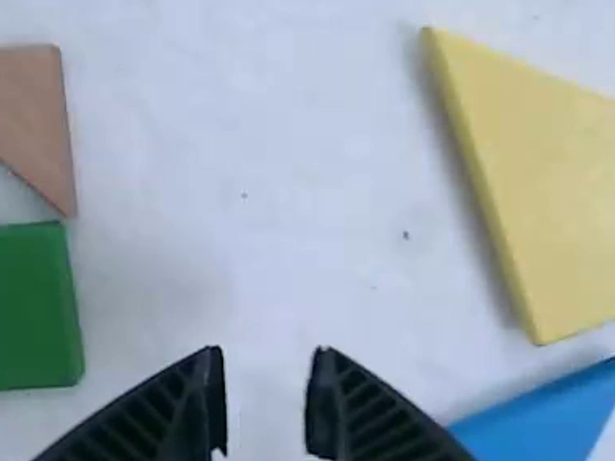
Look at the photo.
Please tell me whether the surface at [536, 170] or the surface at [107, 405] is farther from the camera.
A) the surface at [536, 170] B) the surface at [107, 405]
A)
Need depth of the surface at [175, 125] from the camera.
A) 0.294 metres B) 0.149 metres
B)
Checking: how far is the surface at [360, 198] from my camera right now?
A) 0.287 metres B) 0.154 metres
B)
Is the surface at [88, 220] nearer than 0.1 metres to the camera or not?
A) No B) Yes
A)
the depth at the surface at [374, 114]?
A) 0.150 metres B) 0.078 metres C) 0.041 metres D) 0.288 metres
A)
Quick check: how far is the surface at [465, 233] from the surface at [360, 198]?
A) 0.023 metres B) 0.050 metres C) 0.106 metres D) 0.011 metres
A)
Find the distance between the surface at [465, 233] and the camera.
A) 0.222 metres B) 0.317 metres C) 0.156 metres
C)
